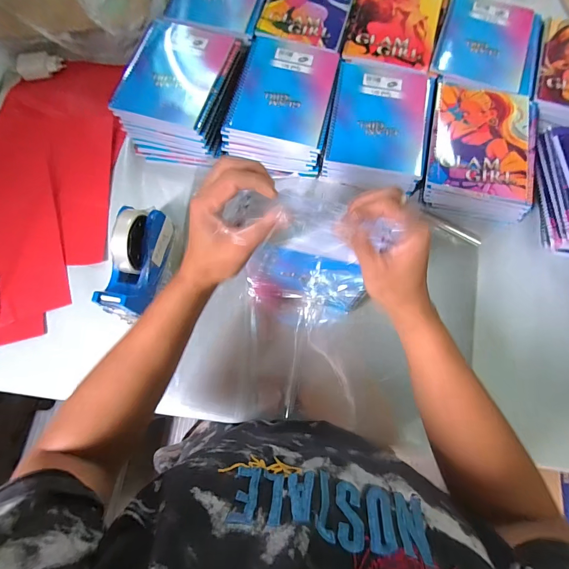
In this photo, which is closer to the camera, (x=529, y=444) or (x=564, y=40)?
(x=529, y=444)

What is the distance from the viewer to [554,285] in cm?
52.0

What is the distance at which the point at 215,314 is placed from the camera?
498 mm

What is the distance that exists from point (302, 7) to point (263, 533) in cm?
75.3

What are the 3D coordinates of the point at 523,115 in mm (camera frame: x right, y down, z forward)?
(381, -270, 519)

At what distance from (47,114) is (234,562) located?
727 mm

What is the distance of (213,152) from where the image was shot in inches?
21.98

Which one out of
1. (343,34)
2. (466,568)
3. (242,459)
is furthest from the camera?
(343,34)

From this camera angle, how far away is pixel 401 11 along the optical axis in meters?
0.581

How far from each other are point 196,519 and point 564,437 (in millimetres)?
544

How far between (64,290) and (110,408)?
313 millimetres

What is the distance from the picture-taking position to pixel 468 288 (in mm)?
510

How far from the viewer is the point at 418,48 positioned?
0.557 metres

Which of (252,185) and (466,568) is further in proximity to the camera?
(252,185)

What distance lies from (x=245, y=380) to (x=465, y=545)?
12.50 inches

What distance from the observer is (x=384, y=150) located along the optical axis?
50.1cm

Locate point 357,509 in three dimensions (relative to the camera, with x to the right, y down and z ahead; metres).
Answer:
(0.049, 0.151, 0.218)

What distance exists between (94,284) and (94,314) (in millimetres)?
48

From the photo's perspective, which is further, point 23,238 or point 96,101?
point 96,101

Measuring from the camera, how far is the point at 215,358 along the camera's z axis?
0.481 metres

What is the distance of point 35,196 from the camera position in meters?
0.541

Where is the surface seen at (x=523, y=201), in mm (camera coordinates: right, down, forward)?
(353, -124, 481)

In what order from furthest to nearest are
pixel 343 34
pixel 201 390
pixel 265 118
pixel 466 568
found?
1. pixel 343 34
2. pixel 265 118
3. pixel 201 390
4. pixel 466 568
